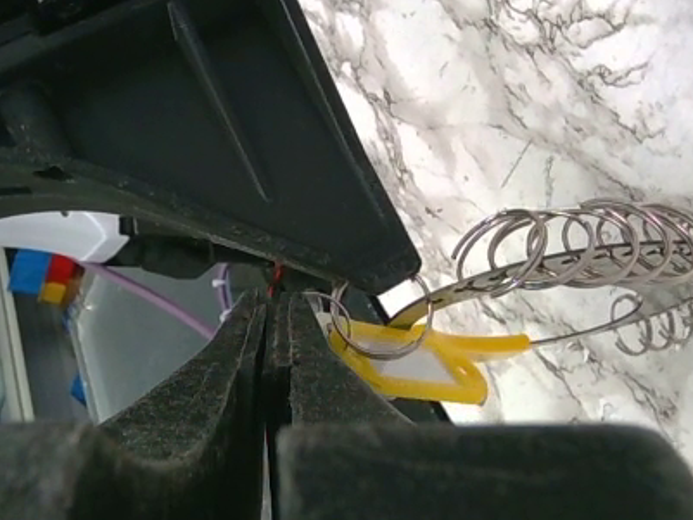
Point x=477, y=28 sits 0.389 metres from the camera.
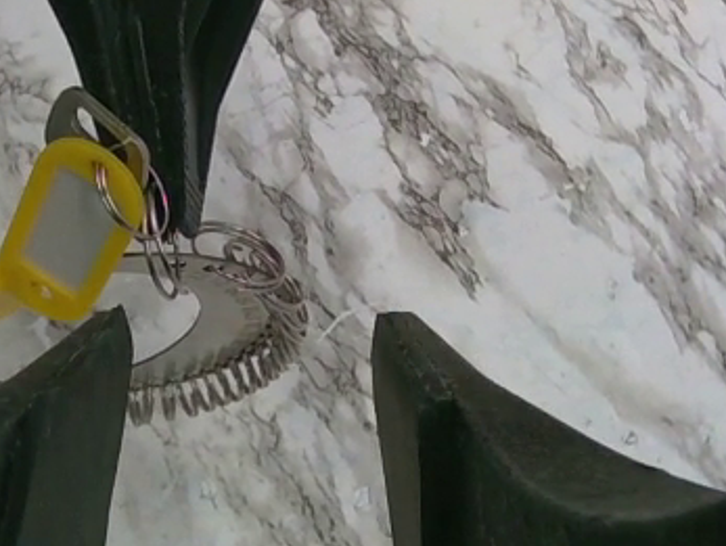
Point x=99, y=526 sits 0.122 metres from the camera.
